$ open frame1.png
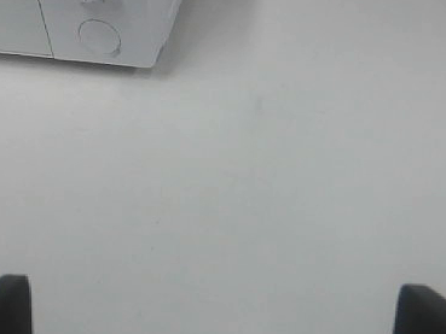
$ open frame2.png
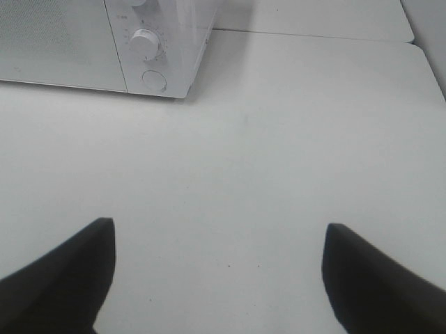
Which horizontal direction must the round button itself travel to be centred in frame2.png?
right

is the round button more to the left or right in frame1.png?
left

